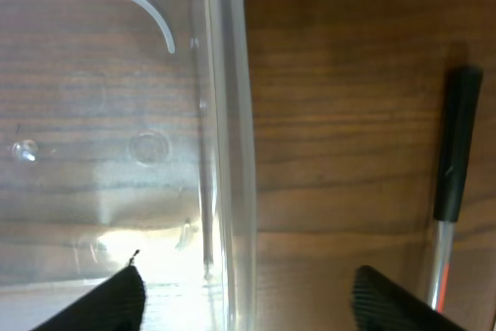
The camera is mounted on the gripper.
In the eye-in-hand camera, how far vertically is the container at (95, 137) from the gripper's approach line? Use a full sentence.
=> The gripper's vertical error to the container at (95, 137), expressed in its own frame, is 0.022 metres up.
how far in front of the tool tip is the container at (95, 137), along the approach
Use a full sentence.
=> In the pointing direction, the distance still to close between the jaws and the container at (95, 137) is 0.082 metres.
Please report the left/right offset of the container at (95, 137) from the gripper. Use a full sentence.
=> For the fingers to line up with the container at (95, 137), the hand should shift 0.077 metres to the left.
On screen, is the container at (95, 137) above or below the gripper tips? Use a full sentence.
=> In the photo, the container at (95, 137) is above the gripper tips.
